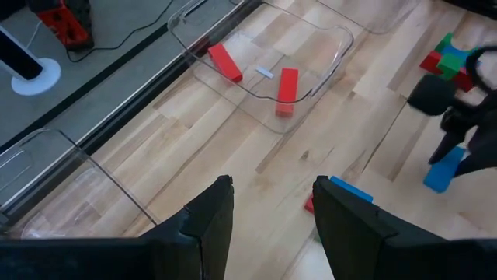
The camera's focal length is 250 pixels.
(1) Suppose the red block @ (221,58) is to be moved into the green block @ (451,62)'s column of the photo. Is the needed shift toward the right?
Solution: yes
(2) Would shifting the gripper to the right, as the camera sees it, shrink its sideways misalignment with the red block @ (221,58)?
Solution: no
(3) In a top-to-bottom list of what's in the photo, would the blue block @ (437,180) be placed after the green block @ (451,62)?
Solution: yes
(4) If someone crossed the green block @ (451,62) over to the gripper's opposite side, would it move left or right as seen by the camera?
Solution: left
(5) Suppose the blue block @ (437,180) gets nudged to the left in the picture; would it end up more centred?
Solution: yes
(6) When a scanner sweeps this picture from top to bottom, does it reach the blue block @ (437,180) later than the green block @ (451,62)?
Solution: yes
